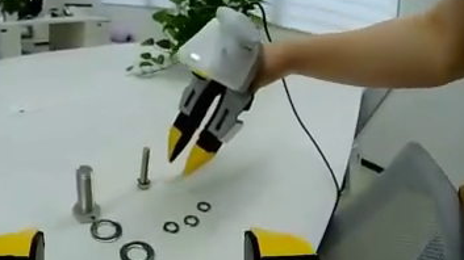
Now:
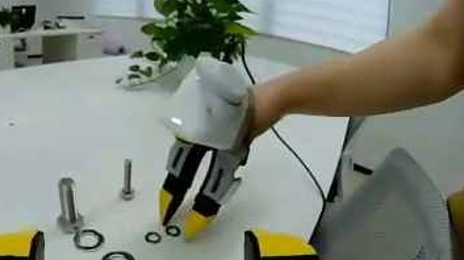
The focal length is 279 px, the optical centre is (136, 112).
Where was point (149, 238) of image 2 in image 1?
[167, 227]
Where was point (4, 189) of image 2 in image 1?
[16, 177]
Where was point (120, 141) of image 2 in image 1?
[132, 129]
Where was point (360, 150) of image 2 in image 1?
[367, 144]
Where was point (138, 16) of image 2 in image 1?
[146, 4]
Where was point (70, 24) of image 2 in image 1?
[77, 11]
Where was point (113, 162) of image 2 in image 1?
[129, 150]
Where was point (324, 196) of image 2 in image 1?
[337, 188]
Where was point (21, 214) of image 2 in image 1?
[34, 203]
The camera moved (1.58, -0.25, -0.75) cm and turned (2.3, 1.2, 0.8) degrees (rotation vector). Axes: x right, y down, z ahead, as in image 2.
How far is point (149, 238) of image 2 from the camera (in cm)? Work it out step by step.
Match in image 1: (167, 227)
Lens distortion: too large to triangulate
Depth by eye ~ 30.8 cm
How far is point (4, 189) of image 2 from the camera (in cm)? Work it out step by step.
Match in image 1: (16, 177)
Lens distortion: too large to triangulate
Depth by eye ~ 36.9 cm
